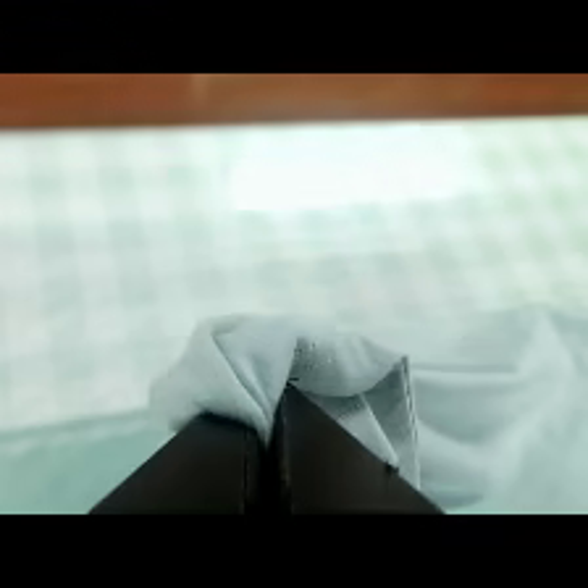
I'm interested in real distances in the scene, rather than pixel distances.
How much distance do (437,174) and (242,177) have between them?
28.5cm

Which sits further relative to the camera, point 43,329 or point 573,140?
point 573,140

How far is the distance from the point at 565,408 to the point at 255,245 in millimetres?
410

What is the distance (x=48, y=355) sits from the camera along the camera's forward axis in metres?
0.620

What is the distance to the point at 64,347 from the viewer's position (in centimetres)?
62.8

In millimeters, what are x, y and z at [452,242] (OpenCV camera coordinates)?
(235, -81, 830)

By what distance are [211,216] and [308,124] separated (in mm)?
222

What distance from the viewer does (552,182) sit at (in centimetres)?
93.9

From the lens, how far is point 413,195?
855mm

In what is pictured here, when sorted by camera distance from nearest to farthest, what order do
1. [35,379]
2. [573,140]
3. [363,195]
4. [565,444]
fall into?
[35,379]
[565,444]
[363,195]
[573,140]

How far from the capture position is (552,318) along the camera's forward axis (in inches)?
31.72

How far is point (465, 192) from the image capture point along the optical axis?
0.882 metres

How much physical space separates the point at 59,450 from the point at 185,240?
27.3 centimetres

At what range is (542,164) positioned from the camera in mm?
954

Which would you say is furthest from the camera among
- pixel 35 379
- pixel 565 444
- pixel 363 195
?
pixel 363 195

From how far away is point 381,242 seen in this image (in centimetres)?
80.0

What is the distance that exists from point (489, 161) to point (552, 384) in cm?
35.6

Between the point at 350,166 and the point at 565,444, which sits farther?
the point at 350,166

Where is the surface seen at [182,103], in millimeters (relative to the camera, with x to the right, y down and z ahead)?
(-120, -264, 830)

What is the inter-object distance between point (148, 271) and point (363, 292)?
0.831 ft

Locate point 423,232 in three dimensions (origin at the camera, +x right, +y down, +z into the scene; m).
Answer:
(0.197, -0.095, 0.826)

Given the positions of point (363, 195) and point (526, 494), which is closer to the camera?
point (526, 494)

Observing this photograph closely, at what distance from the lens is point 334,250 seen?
77.5 cm
